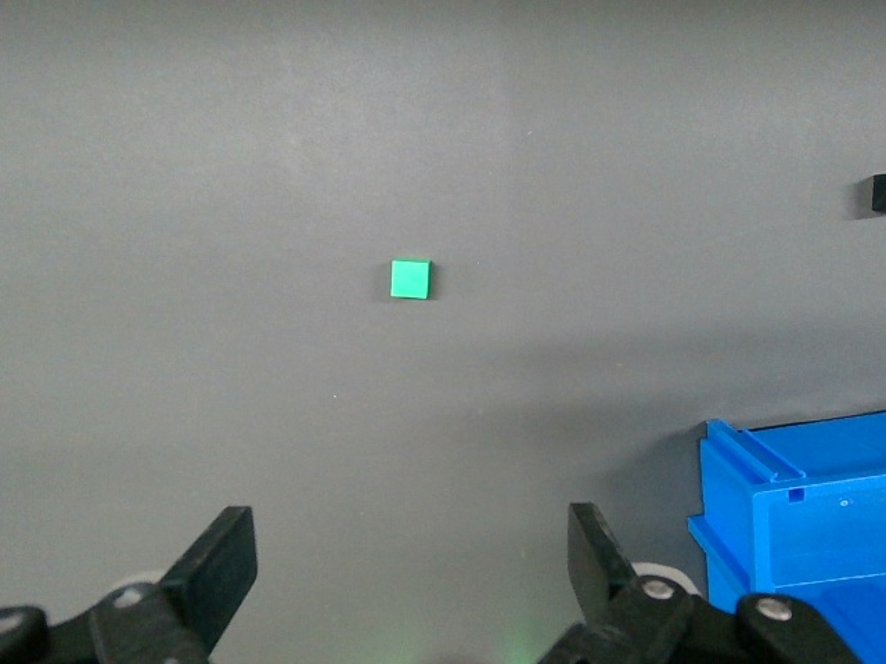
- Would the green cube go between two walls 1.9 centimetres apart? Return a boolean.
- false
- How far is the green cube from me, looking through this camera?
- Its depth is about 52.7 centimetres.
